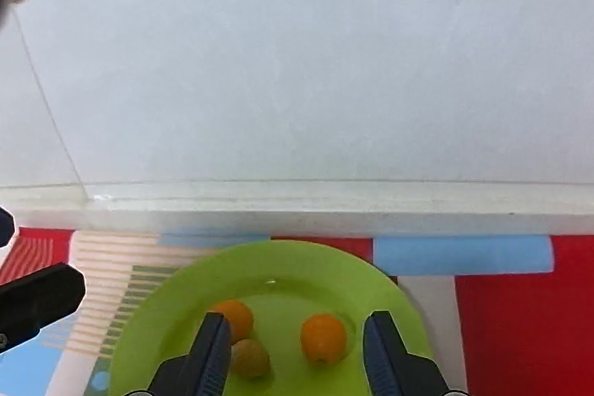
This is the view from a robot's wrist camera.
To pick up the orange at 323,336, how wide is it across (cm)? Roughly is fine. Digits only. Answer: 3
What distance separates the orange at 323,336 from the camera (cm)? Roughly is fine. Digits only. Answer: 26
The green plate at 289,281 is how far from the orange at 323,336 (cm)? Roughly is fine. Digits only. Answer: 7
